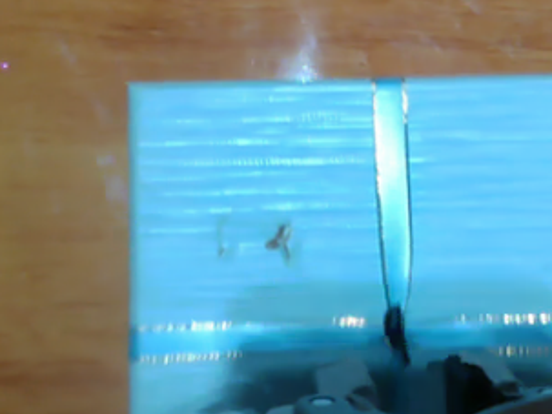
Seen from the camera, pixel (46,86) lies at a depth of thirty-two centimetres.
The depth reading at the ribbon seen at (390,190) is twenty-four centimetres.
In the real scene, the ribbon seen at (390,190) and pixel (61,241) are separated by fourteen centimetres, point to point.
